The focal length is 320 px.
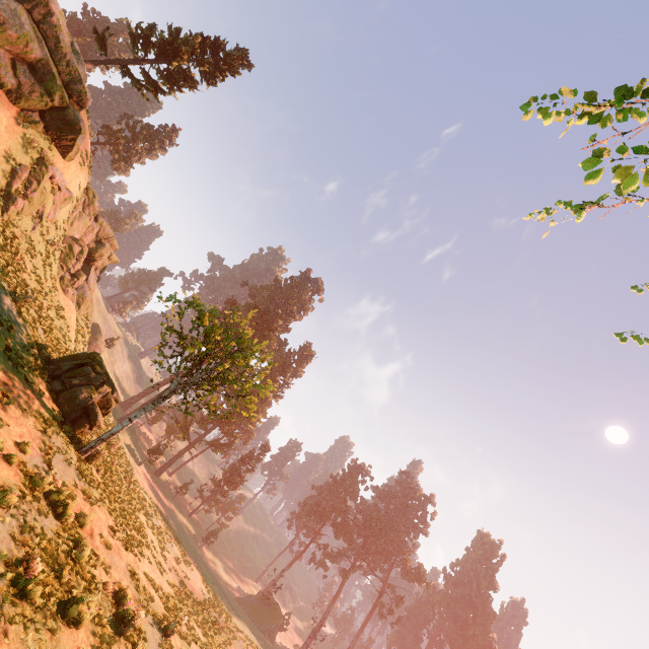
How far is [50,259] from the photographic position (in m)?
22.0

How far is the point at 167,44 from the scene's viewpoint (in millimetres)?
25656

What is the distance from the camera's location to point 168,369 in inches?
760

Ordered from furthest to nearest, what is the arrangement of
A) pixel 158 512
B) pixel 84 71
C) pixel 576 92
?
pixel 158 512 → pixel 84 71 → pixel 576 92

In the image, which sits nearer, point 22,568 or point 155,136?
point 22,568

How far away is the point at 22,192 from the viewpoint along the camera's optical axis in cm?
1812

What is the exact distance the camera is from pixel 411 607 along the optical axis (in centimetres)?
7125

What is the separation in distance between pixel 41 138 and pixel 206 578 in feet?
126

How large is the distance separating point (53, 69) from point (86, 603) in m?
23.9

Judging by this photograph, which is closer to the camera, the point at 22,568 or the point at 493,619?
the point at 22,568

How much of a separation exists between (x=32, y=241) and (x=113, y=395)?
11.4 m

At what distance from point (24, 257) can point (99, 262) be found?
489 inches

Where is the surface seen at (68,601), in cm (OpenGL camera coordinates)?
(-608, -659, -771)

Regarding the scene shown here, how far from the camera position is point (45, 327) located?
62.0 feet

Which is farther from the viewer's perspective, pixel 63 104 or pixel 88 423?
pixel 63 104

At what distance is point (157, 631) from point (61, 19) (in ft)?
97.2

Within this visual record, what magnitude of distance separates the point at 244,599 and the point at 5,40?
58.8 metres

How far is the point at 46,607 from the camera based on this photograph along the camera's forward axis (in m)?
7.00

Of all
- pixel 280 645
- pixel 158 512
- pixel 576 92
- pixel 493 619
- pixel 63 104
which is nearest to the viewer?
pixel 576 92

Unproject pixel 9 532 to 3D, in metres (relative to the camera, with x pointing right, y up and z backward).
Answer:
(-7.24, -4.79, -7.46)

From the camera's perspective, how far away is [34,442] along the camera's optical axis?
11.3 metres

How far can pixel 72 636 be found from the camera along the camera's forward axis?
23.5 ft

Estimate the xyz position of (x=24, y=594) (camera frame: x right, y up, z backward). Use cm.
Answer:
(-611, -551, -662)
